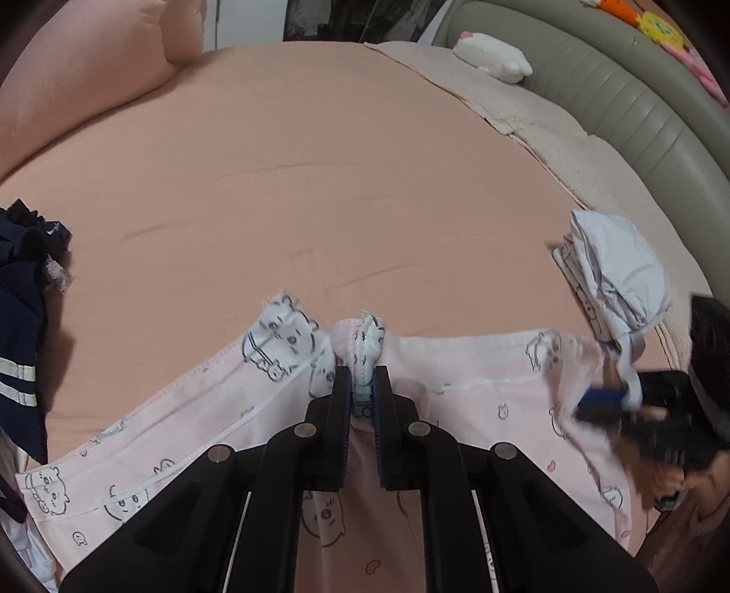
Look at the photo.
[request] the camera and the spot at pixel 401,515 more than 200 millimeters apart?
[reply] No.
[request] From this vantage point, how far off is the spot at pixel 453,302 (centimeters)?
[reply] 19.3
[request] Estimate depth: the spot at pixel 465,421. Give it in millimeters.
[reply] 131
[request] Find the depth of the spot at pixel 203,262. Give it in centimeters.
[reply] 17.1
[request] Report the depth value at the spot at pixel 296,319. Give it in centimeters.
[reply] 14.7
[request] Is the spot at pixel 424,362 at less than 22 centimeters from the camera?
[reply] Yes.
